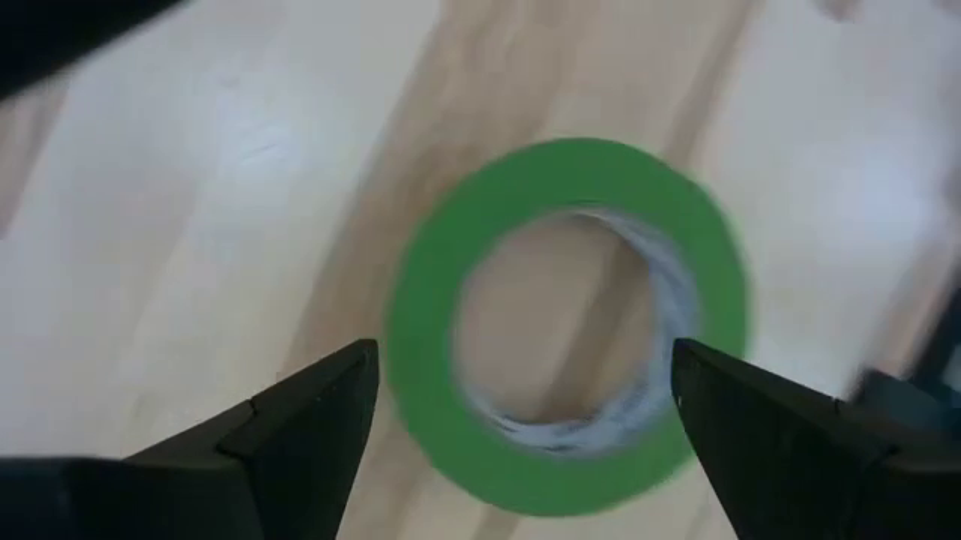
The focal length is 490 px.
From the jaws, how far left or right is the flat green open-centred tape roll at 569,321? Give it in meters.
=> 0.020 m right.
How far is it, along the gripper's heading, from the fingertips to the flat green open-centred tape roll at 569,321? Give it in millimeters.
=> 62 mm.
